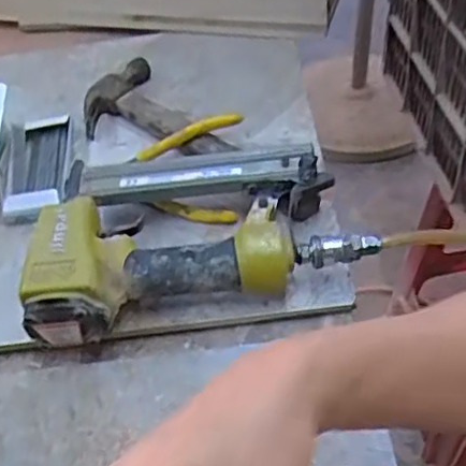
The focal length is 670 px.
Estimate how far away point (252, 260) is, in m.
0.505
